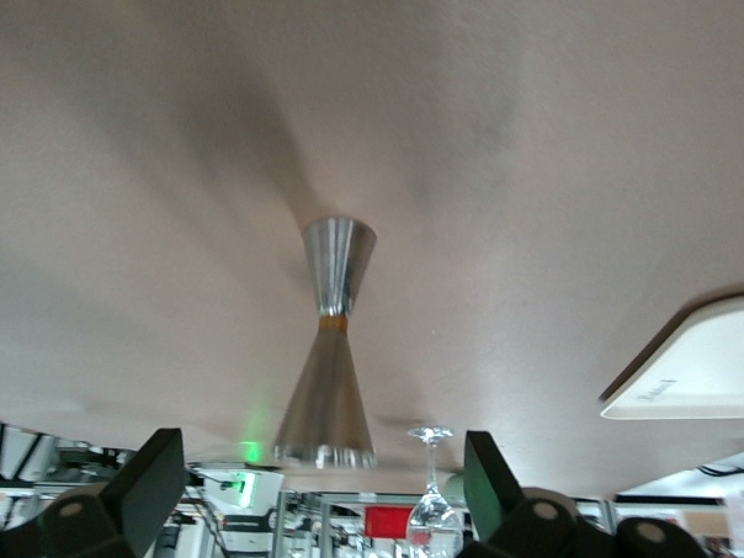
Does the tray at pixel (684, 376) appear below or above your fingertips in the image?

The tray at pixel (684, 376) appears above the fingertips in the image.

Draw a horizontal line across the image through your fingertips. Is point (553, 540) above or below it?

Point (553, 540) appears below the fingertips in the image.

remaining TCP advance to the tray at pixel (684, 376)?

Around 27 cm forward.

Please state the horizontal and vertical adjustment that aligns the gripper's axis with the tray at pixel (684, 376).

Shift 32 cm right and 5 cm down.

